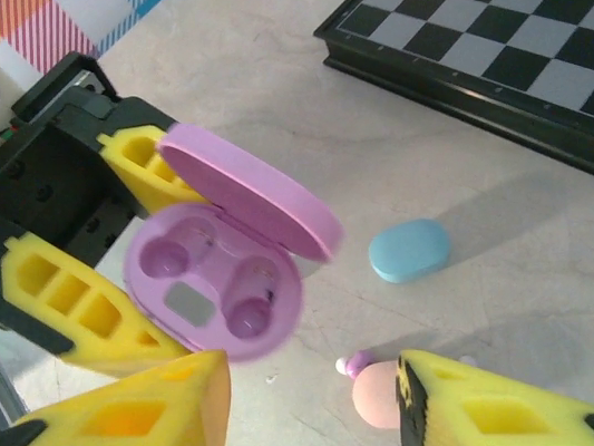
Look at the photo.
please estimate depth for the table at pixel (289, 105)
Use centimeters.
46.6 cm

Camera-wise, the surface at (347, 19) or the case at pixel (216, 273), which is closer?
the case at pixel (216, 273)

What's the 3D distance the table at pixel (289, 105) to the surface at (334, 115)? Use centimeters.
5.7 cm

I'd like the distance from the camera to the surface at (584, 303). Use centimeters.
29.2 cm

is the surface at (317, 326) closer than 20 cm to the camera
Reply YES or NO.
NO

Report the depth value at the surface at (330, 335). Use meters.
0.339 m

